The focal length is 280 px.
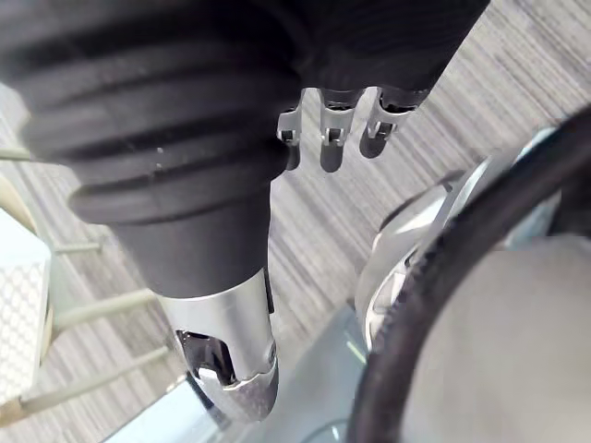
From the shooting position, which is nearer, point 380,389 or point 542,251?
point 380,389

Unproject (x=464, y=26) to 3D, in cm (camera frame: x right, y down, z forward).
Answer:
(5.1, -6.0, 8.1)

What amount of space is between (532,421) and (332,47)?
100 millimetres

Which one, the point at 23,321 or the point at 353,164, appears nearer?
the point at 23,321

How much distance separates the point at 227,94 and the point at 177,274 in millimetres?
39

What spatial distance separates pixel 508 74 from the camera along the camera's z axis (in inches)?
18.32

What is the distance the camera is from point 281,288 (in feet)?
2.28

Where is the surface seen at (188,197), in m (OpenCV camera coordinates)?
(-0.019, -0.007, 0.054)

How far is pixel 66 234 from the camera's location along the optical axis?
1.04m

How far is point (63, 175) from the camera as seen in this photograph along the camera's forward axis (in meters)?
0.99

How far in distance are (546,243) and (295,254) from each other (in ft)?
1.98

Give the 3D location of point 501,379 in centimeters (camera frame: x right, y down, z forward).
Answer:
(4.9, 3.4, 6.4)

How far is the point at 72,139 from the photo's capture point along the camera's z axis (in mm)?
50

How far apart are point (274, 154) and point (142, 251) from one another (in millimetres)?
36

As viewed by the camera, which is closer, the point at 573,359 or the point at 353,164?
the point at 573,359

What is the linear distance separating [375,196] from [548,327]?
533mm

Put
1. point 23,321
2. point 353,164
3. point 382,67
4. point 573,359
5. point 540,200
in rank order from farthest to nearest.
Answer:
point 353,164
point 23,321
point 382,67
point 573,359
point 540,200

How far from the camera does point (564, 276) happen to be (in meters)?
0.07

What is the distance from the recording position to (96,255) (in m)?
0.97

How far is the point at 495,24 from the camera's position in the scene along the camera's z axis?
0.47 m

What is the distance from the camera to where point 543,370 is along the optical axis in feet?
0.20

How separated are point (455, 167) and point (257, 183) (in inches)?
21.99

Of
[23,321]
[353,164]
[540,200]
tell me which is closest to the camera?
[540,200]
